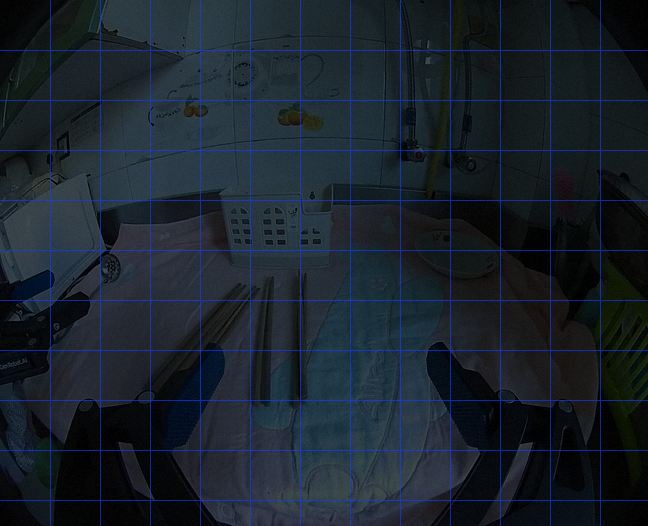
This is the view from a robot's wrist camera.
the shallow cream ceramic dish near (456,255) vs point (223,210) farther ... the shallow cream ceramic dish near (456,255)
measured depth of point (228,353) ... 28.8 centimetres
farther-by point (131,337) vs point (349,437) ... 8.7 centimetres
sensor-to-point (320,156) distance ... 50.7 centimetres
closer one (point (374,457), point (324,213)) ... point (374,457)
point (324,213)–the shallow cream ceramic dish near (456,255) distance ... 30.0 centimetres
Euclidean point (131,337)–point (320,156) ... 50.6 centimetres
